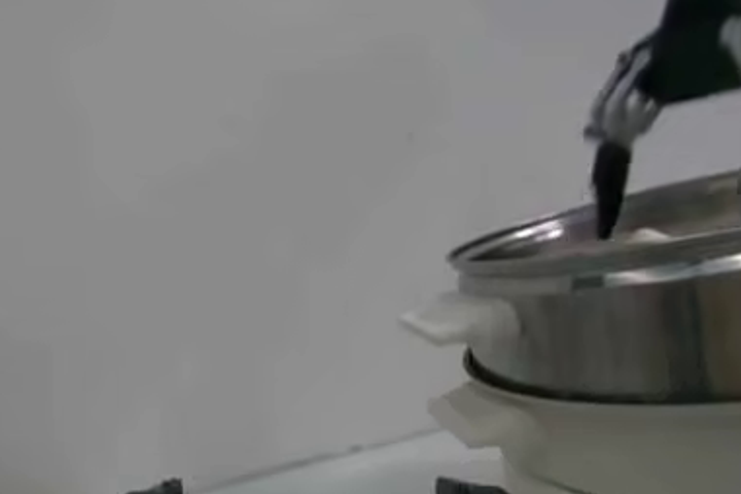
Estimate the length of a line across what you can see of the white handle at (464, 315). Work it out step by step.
Real span ≈ 6.2 cm
Edges: (406, 324), (512, 309)
Span in the image = √((512 - 406)² + (324 - 309)²) = 107 px
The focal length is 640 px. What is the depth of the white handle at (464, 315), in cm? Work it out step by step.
Distance from the camera = focal length · real span / span in the image = 640 · 6.2 / 107 = 37.1 cm
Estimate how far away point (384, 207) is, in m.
0.68
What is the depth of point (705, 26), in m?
0.36
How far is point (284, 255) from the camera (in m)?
0.69
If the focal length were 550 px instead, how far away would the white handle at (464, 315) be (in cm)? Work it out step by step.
Distance from the camera = focal length · real span / span in the image = 550 · 6.2 / 107 = 31.9 cm
